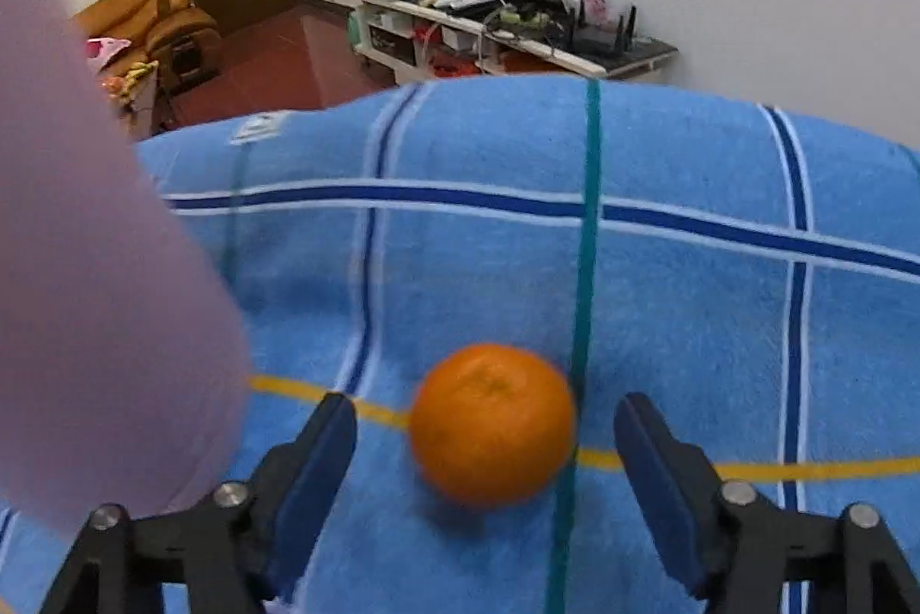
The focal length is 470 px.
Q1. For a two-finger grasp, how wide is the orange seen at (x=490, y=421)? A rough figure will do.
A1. 4 cm.

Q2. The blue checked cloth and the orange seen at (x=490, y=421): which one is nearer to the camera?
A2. The orange.

